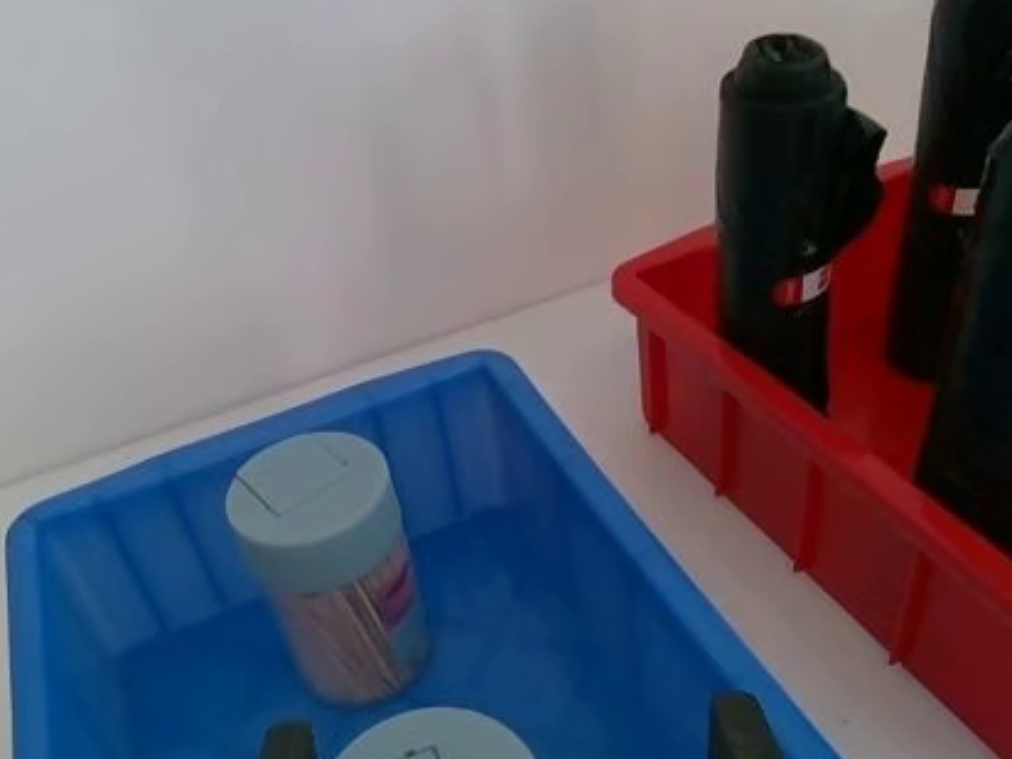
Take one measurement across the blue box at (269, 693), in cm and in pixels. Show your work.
Actual size ≈ 18.2 cm
Opposite edges: (12, 722), (737, 641)
Apparent size = √((737 - 12)² + (722 - 641)²) = 730 px
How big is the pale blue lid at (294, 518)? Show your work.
Actual size ≈ 4.5 cm
Opposite edges: (236, 538), (390, 487)
Apparent size = √((390 - 236)² + (538 - 487)²) = 162 px
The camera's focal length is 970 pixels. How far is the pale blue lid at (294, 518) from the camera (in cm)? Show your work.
Distance from the camera = focal length · actual size / apparent size = 970 · 4.5 / 162 = 26.9 cm
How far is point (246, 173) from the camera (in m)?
0.406
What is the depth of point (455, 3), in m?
0.402
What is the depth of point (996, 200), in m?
0.229
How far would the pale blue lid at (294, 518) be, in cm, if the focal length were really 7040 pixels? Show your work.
Distance from the camera = focal length · actual size / apparent size = 7040 · 4.5 / 162 = 195.6 cm
